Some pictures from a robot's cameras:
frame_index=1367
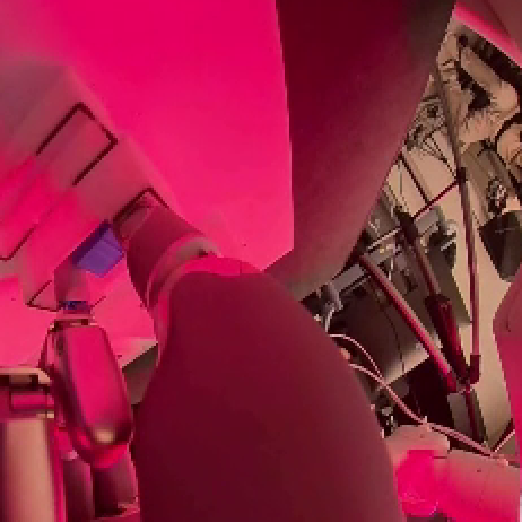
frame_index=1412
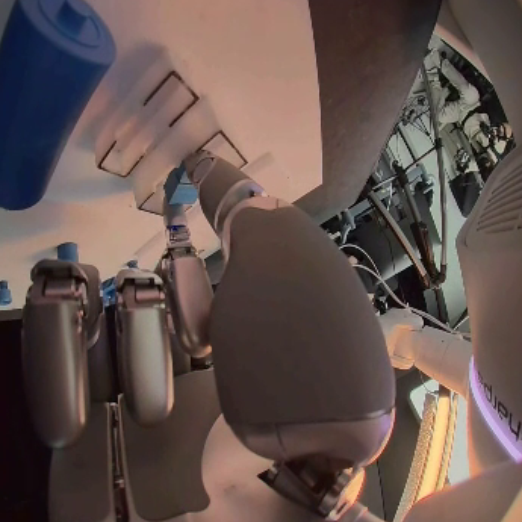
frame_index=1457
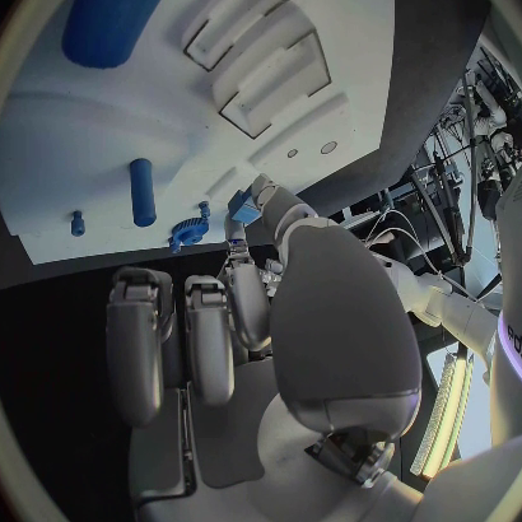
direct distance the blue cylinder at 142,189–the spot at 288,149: 14.0 centimeters.
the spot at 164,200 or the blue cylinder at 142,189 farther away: The spot at 164,200.
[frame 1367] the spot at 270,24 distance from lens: 10.5 centimeters.
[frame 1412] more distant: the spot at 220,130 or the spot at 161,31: The spot at 220,130.
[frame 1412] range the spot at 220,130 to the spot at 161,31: 4.7 centimeters.
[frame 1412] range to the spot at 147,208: 11.5 centimeters.
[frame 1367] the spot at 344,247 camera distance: 50.3 centimeters.
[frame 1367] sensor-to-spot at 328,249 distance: 44.7 centimeters.
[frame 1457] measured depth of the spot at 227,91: 8.0 centimeters.
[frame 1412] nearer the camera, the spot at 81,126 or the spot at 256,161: The spot at 81,126.
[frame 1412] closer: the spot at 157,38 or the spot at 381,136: The spot at 157,38.
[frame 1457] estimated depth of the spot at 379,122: 15.9 centimeters.
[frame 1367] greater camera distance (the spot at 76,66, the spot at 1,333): The spot at 1,333.
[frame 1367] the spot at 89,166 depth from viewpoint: 8.3 centimeters.
